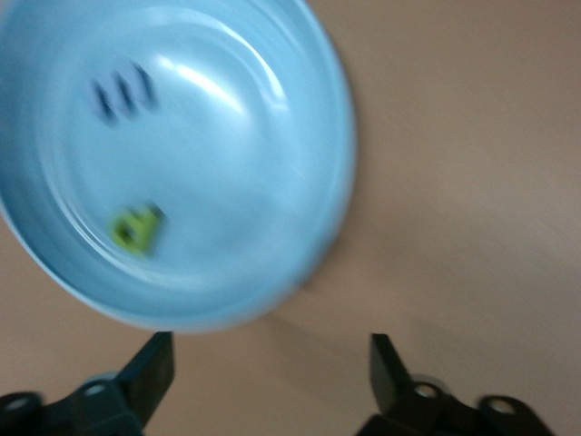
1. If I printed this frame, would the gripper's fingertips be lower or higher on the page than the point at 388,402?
Higher.
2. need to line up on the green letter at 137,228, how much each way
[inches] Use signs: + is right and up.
(-3.1, 2.2)
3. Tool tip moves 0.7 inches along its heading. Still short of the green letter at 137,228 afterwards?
Yep.
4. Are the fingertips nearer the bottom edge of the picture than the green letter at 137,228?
Yep.
